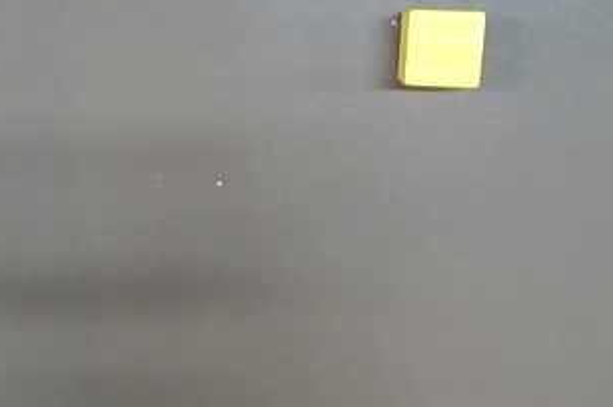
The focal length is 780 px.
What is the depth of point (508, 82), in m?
0.558
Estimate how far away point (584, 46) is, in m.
0.549
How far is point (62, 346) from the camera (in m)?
0.627
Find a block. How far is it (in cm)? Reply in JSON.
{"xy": [444, 48], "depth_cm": 51.4}
